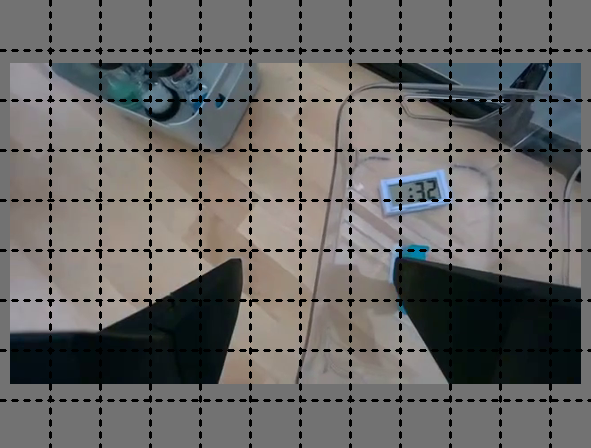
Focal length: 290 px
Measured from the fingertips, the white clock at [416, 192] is 217 mm away.
